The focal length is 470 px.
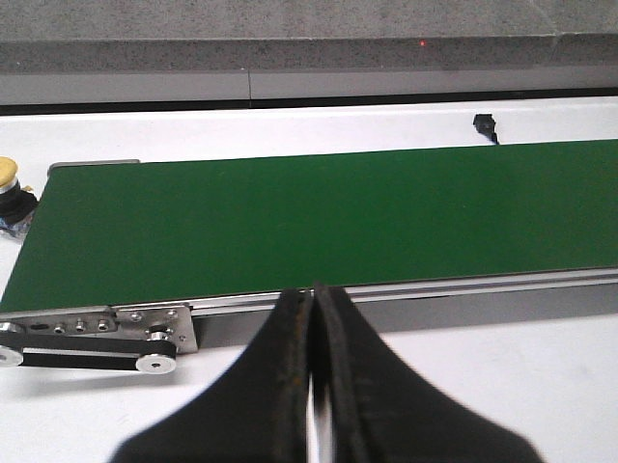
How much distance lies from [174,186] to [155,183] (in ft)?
0.053

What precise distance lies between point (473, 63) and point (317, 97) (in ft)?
0.649

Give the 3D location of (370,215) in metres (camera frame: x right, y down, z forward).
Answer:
(0.050, 0.005, 0.392)

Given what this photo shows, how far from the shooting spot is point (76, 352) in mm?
318

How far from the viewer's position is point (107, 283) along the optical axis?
339 millimetres

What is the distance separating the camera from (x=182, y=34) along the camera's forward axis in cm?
53.5

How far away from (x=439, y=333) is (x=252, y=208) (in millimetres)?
188

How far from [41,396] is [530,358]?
0.377m

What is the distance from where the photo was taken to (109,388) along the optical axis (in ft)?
1.172

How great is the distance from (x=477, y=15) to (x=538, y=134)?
0.545ft

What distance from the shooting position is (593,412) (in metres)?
0.355

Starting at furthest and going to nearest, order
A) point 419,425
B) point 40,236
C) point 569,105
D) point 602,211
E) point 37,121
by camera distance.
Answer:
point 569,105
point 37,121
point 602,211
point 40,236
point 419,425

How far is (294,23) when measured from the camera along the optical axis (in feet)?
1.851

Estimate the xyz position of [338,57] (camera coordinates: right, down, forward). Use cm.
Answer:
(3.4, -18.1, 56.3)

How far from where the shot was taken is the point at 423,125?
596 millimetres

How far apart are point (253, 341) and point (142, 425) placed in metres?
0.300

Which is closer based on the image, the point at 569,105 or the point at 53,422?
the point at 53,422

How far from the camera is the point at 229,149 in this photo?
0.551 meters

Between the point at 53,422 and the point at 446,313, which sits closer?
the point at 53,422

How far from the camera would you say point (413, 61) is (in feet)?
1.896

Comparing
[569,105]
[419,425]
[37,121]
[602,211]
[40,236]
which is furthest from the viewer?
[569,105]

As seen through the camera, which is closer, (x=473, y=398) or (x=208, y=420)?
(x=208, y=420)

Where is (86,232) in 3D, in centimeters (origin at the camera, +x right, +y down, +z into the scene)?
(-17.4, 1.8, 37.1)
